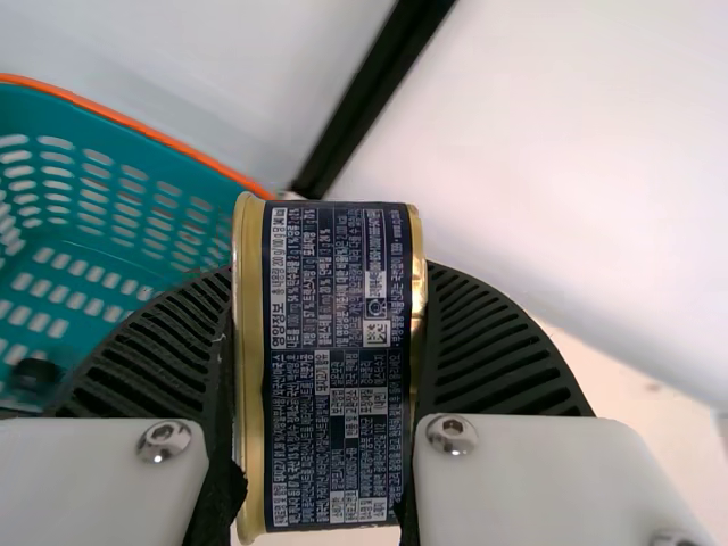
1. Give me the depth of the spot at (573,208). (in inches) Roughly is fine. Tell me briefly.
I'd estimate 20 in.
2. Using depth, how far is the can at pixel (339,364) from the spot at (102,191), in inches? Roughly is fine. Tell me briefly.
Around 17 in.
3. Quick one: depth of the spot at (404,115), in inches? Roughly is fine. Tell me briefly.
Approximately 18 in.
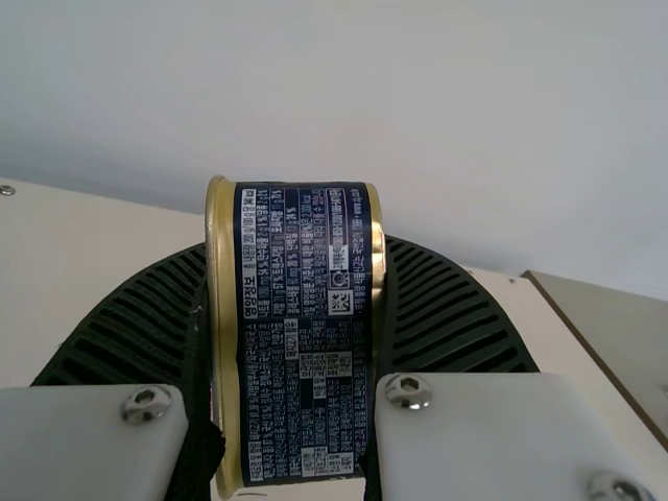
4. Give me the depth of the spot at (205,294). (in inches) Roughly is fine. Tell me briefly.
I'd estimate 4 in.
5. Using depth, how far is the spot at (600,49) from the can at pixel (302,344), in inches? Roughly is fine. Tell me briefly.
Around 24 in.
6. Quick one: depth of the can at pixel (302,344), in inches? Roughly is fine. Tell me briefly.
Approximately 4 in.
